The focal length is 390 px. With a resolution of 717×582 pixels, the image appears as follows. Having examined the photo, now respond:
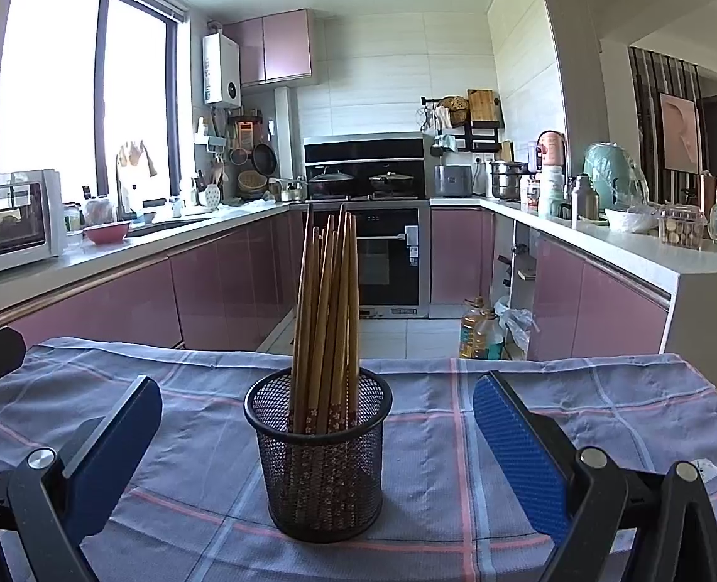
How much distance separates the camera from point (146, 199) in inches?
72.86

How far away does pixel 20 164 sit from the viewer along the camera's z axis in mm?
1023

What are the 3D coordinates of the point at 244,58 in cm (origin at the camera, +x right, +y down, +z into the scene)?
(-83.2, -177.7, 245.6)

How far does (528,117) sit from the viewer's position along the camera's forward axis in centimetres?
204.2

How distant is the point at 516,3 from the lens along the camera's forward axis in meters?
1.709

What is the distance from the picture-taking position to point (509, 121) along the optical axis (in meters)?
2.446

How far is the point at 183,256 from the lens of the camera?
124.9cm

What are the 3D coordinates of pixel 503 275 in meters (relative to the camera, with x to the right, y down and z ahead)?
(0.816, -0.080, 2.058)

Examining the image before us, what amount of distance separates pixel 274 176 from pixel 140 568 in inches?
117.64

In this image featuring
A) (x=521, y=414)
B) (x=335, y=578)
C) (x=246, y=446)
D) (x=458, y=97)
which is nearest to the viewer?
(x=521, y=414)

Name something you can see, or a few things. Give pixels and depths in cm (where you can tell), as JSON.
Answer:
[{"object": "checked blue cloth", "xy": [439, 579], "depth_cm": 18.0}, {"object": "black mesh holder", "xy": [321, 456]}]

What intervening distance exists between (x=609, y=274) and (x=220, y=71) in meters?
2.568

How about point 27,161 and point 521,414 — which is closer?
point 521,414

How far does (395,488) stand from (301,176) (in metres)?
2.884

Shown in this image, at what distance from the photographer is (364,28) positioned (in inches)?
100.28

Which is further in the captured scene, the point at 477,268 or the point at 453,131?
the point at 453,131

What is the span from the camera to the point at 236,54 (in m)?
2.384

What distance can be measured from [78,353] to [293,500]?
43.2cm
